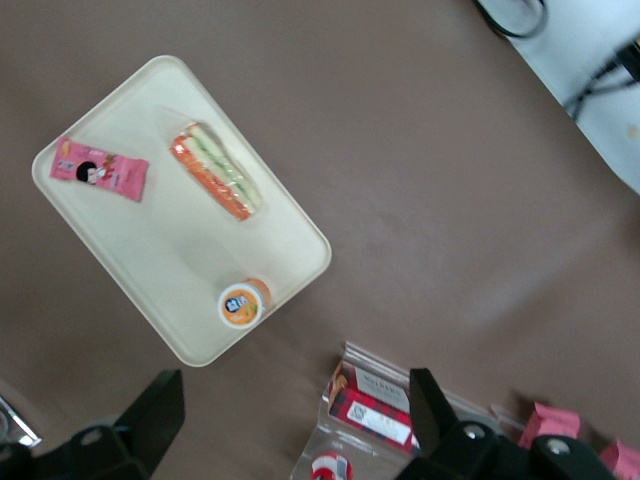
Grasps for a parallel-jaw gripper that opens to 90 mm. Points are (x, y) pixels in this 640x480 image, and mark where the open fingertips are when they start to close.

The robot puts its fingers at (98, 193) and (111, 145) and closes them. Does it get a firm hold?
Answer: Yes

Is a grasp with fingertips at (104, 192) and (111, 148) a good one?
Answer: Yes

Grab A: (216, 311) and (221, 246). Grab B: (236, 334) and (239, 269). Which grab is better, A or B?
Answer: B

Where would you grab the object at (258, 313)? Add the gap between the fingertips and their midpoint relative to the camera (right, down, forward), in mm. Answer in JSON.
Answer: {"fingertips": [[228, 278], [265, 324]], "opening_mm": 76, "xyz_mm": [-99, 79, 495]}

